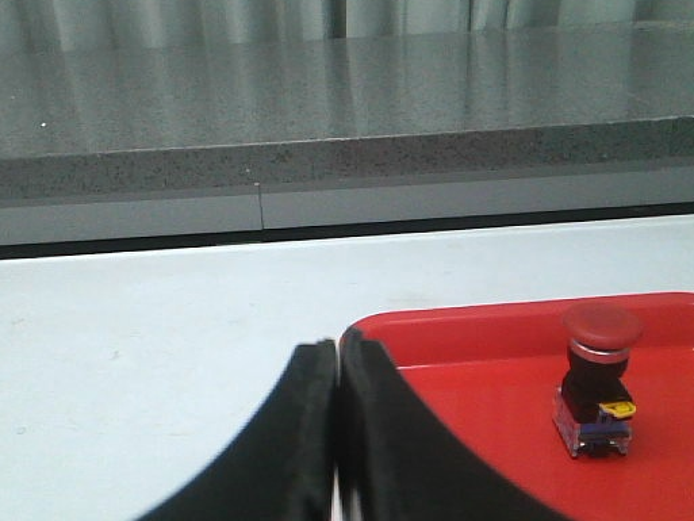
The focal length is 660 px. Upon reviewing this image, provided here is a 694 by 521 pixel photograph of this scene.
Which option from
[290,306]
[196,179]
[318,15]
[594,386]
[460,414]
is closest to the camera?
[594,386]

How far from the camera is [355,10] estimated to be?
3.718ft

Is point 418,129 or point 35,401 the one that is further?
point 418,129

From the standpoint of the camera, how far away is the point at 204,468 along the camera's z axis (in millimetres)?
78

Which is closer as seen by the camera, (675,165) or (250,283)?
(250,283)

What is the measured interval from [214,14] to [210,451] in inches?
37.20

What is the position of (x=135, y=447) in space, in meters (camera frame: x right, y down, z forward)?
(-0.122, 0.108, 0.390)

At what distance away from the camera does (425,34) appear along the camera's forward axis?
3.747 feet

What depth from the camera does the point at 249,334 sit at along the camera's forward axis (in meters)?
0.491

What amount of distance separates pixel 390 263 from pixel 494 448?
23.7 centimetres

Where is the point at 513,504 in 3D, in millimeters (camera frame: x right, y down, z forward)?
(17, 25, 71)

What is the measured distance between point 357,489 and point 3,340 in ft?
1.573

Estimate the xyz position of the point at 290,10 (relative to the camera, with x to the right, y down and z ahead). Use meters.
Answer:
(-0.099, -0.437, 1.142)

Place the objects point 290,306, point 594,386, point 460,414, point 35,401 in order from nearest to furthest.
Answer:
point 594,386
point 460,414
point 35,401
point 290,306

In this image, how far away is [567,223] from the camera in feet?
2.081

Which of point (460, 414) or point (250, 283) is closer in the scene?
point (460, 414)

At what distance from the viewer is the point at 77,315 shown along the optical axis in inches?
20.57

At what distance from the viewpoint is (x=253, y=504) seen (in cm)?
7.1

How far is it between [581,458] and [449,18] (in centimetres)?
93.5

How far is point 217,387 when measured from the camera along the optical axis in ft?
1.432

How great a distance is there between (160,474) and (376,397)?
0.309m

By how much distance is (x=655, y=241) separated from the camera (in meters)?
0.594

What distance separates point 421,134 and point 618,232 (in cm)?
20.3
